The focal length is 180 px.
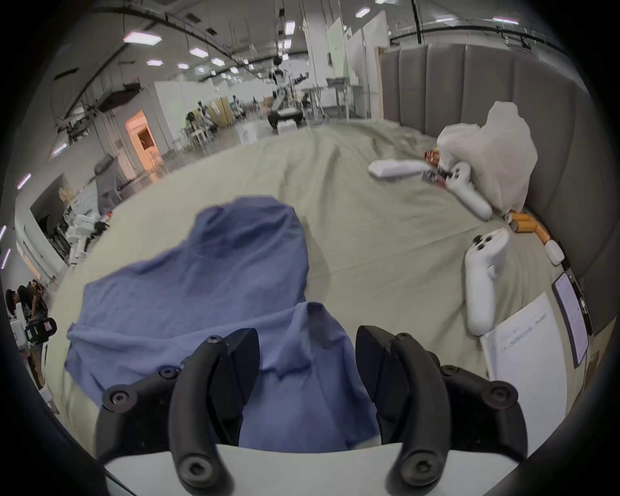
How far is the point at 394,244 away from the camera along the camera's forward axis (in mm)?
213

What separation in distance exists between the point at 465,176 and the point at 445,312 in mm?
256

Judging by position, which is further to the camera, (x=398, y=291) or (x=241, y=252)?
(x=241, y=252)

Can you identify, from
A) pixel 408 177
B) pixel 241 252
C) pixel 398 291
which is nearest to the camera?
pixel 398 291

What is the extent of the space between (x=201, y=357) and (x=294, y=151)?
1.751ft

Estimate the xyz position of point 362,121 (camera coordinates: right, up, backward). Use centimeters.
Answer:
(22.7, 55.6, -66.1)

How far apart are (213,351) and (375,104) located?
3268mm

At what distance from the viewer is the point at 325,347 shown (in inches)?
5.61

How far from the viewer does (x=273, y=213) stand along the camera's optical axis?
0.235 meters

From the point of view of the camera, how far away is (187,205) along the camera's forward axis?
0.386 metres

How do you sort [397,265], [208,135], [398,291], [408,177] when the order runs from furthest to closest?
[208,135] → [408,177] → [397,265] → [398,291]

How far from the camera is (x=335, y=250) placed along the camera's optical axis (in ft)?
0.722

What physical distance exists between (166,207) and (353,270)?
21.23 inches

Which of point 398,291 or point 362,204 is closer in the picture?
point 398,291

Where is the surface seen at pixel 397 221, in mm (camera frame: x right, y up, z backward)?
(123, 38, -238)

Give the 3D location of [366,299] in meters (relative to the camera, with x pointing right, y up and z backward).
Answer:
(0.057, -0.051, -0.174)

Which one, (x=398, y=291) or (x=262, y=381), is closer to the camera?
(x=262, y=381)

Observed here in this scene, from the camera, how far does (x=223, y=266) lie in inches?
8.42

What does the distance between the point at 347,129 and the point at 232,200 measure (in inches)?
19.53

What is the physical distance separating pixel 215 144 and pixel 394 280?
4813mm

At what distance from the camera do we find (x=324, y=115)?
131.58 inches

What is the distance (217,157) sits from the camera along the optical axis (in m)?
0.654

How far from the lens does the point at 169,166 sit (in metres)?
3.576
